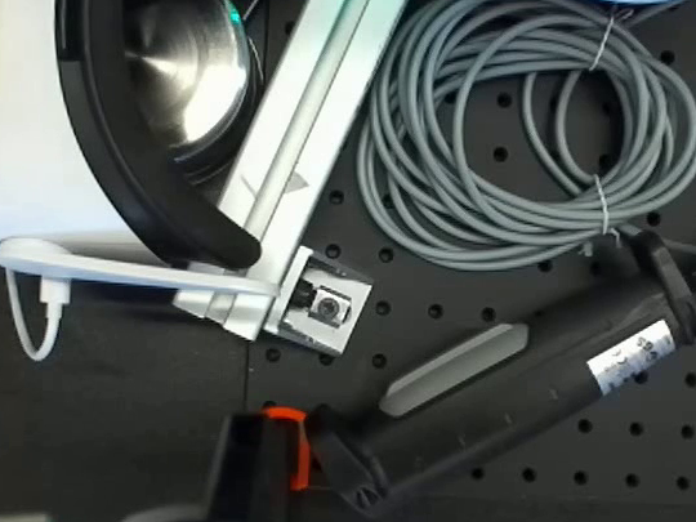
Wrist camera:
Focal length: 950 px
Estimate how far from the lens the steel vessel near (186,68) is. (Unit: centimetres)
approx. 44.8 cm
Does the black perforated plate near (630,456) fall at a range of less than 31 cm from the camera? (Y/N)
N
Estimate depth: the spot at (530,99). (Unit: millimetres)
approx. 477 mm
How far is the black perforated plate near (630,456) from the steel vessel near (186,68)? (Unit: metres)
approx. 0.291 m
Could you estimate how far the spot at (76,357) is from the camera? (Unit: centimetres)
approx. 46.9 cm
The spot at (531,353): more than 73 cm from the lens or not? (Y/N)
N
